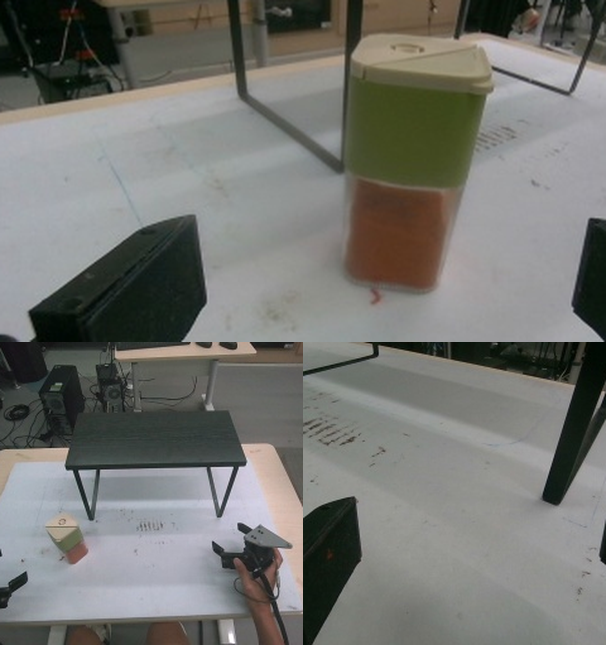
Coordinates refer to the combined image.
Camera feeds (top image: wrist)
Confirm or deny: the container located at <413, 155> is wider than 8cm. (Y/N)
N
